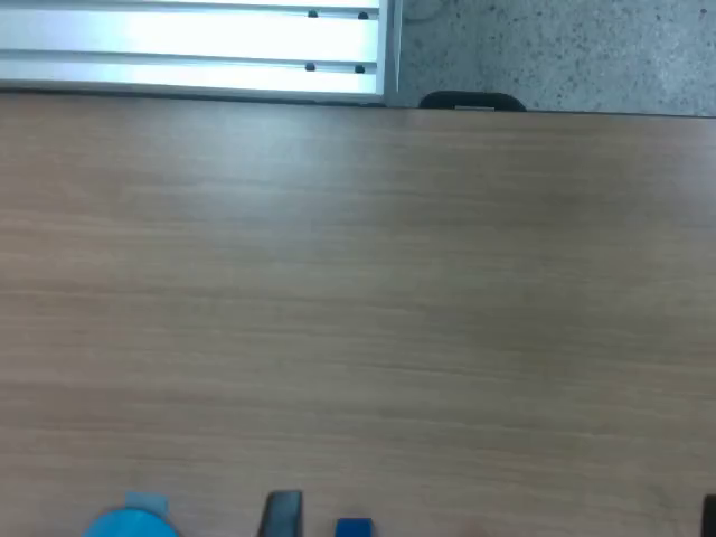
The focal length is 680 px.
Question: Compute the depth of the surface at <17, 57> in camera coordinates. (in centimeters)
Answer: 43.3 centimeters

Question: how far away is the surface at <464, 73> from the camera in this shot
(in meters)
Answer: 1.181 meters

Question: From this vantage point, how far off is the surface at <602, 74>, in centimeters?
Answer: 116.1 centimeters

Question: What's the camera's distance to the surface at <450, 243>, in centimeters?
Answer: 47.5 centimeters

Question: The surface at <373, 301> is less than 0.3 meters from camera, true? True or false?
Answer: false

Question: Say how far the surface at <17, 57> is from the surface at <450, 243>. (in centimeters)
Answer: 30.3 centimeters

